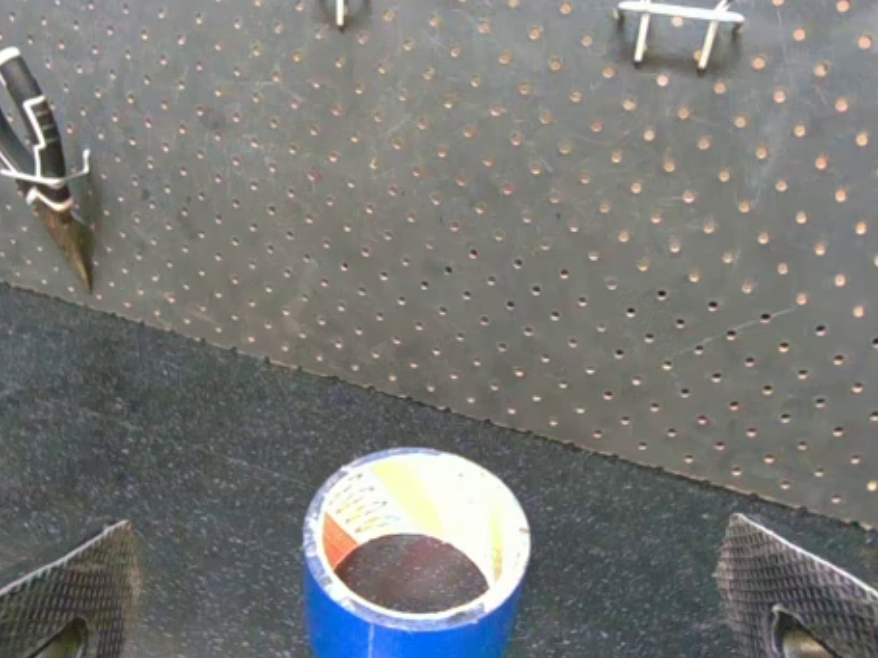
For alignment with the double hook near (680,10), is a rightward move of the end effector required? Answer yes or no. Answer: yes
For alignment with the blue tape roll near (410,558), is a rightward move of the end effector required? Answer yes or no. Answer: no
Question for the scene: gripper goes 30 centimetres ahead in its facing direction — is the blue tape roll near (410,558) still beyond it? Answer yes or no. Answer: no
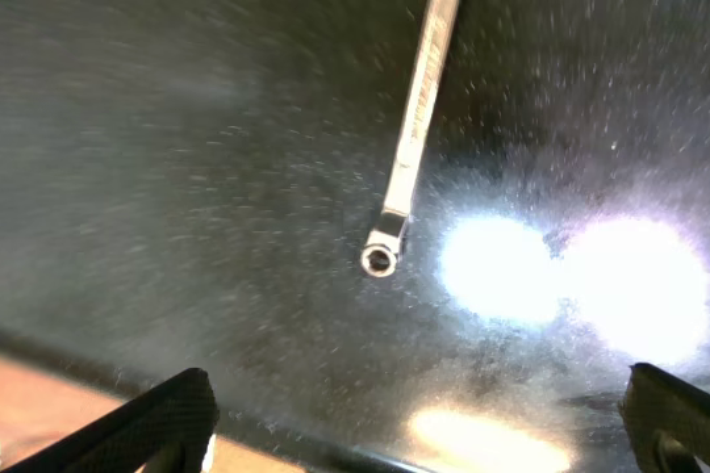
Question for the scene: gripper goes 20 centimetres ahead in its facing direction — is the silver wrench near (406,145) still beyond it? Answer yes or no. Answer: no
